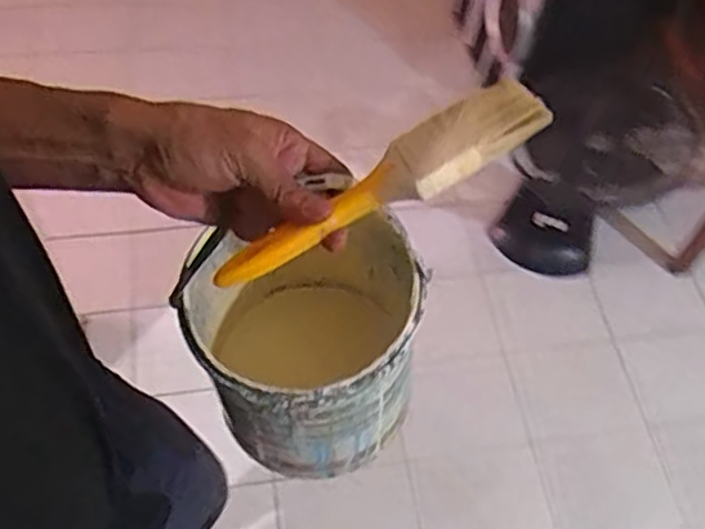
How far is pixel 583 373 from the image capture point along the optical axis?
60.52 inches

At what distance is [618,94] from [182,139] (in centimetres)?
112.8

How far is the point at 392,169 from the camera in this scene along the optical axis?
428 millimetres

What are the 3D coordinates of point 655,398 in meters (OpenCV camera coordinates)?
(0.631, 0.278, 1.528)

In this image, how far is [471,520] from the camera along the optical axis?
1367 millimetres

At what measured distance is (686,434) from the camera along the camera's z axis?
1.49 metres

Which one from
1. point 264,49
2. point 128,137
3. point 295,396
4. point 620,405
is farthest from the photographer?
point 264,49

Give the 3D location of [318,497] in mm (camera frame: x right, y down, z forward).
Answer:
(-60, 420, 1348)

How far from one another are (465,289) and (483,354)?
0.14 metres

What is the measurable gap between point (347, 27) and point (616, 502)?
137.6 cm

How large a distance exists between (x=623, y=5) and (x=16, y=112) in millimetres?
1545

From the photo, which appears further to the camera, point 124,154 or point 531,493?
point 531,493

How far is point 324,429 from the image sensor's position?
564 mm

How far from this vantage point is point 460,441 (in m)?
1.45

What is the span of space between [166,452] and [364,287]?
0.790 ft

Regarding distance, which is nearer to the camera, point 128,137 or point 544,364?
point 128,137

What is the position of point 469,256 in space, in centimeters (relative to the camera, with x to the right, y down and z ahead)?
(25.5, -1.8, 161.1)

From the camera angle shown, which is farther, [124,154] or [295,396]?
[295,396]

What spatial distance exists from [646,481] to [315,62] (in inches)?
52.19

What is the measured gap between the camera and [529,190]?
165.9 centimetres

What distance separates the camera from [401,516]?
1.35 meters

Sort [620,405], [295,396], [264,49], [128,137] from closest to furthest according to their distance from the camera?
1. [128,137]
2. [295,396]
3. [620,405]
4. [264,49]

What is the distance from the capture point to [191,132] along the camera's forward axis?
1.380ft
